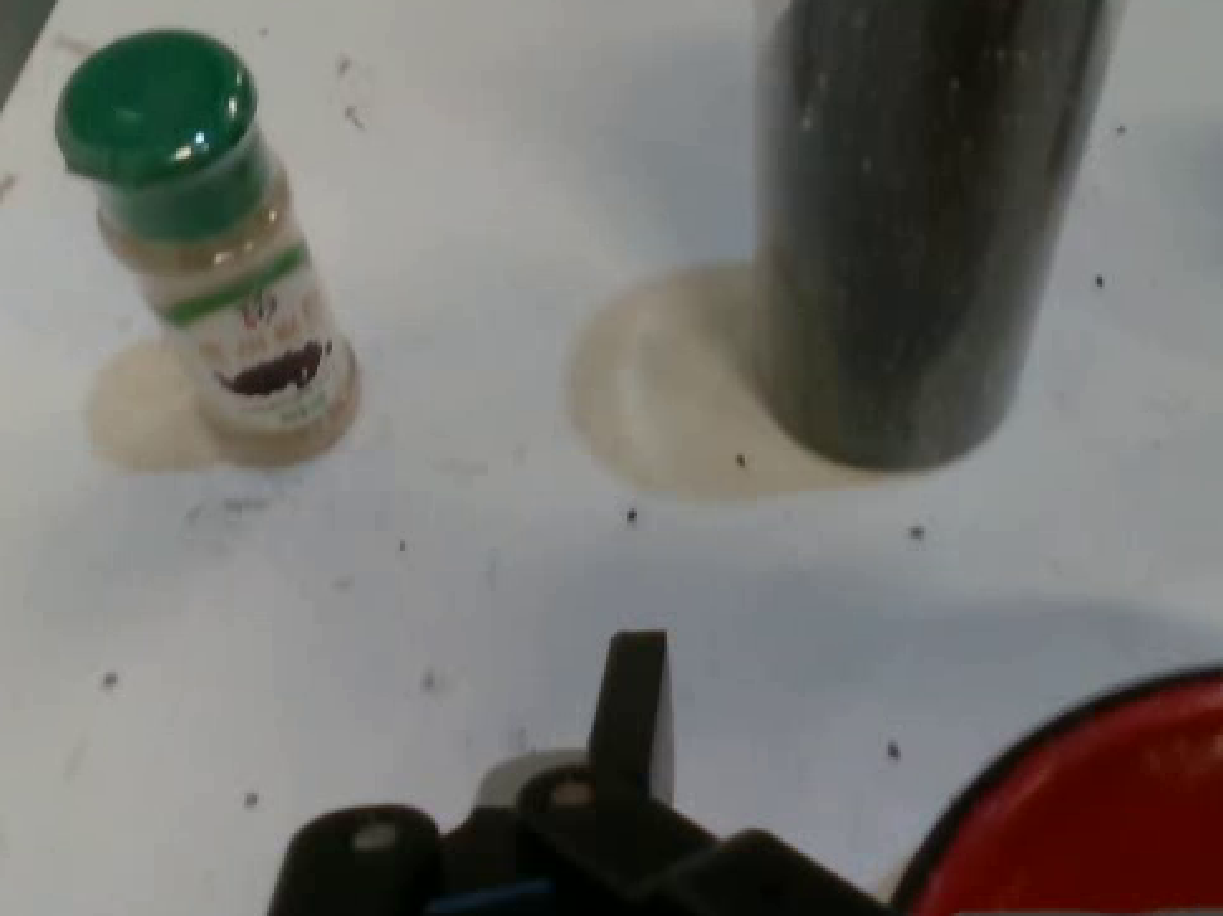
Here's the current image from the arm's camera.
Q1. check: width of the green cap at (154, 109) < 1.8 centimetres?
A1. No.

